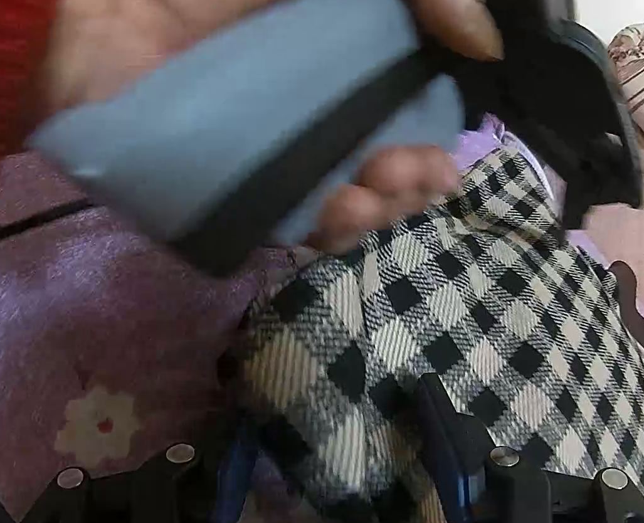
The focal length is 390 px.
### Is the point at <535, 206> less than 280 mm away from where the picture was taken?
Yes.

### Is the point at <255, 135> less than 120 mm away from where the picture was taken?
Yes.

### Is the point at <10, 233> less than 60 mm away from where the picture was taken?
No.

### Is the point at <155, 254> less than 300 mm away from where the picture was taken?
Yes.

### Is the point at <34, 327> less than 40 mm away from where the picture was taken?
No.

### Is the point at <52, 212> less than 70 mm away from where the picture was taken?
No.

